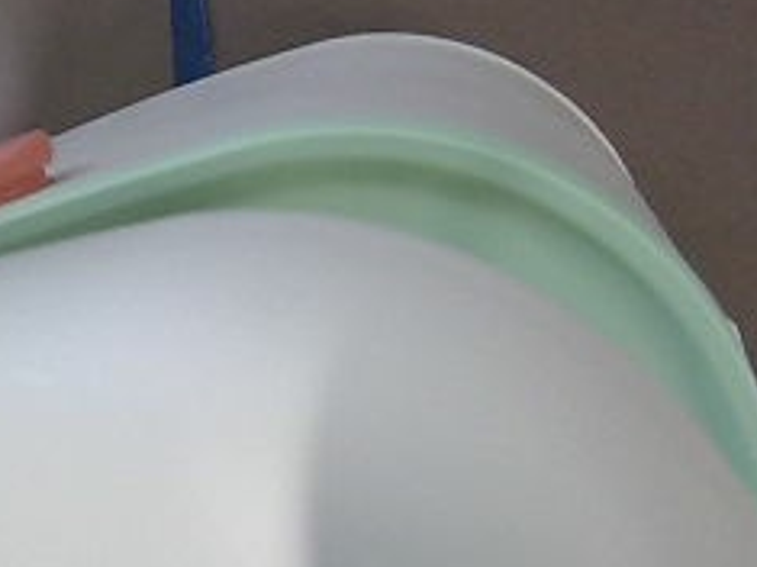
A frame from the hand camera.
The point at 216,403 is 19.5 cm above the tabletop.
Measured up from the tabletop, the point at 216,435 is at 19.6 cm.
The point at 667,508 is 18.4 cm above the tabletop.
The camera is 34.9 cm above the tabletop.
